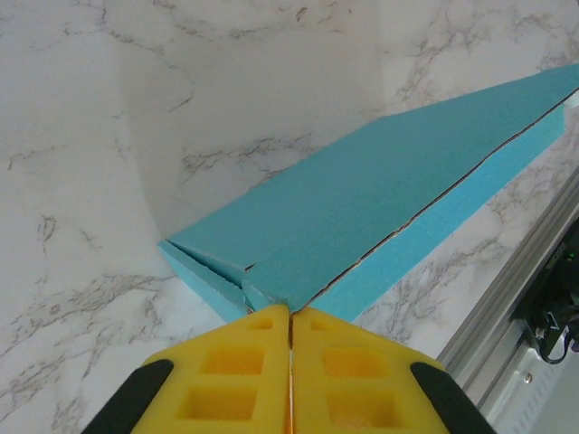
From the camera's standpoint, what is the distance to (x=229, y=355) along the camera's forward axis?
7.2cm

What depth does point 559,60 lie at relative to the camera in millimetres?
439

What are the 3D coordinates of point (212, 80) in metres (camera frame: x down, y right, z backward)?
(-0.090, -0.050, -0.234)

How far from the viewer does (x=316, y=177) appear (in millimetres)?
199

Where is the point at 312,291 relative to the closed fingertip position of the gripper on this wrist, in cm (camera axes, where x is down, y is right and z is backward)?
(-0.8, 0.6, -0.7)

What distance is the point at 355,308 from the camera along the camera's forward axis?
116 mm

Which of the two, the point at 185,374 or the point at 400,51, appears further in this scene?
the point at 400,51

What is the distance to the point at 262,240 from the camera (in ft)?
0.46

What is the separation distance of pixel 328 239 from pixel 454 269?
261 mm

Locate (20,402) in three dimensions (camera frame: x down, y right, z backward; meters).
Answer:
(0.097, -0.138, -0.181)

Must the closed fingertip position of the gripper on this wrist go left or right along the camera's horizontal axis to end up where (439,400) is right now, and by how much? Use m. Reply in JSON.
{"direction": "right", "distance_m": 0.022}

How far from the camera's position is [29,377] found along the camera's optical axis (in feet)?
0.60

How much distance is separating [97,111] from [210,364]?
18.6cm

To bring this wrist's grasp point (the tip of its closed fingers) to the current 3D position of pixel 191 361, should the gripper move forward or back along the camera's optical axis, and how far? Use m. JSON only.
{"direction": "back", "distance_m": 0.030}

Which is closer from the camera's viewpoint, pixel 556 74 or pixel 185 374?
pixel 185 374

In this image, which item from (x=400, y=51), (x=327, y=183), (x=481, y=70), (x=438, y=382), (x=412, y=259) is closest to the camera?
(x=438, y=382)

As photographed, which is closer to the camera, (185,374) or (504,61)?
(185,374)

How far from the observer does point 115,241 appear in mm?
204

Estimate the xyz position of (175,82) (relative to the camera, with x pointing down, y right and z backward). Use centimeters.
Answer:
(-8.4, -7.2, -22.2)

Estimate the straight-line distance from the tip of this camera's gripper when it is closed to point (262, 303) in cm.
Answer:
1.9

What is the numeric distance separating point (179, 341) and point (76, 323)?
58 mm

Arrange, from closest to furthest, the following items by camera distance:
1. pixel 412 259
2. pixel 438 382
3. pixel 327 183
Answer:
pixel 438 382 → pixel 412 259 → pixel 327 183

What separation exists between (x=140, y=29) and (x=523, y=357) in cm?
47.1

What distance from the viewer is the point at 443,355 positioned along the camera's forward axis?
32.7 cm

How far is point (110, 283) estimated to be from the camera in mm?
202

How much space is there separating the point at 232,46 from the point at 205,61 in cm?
2.3
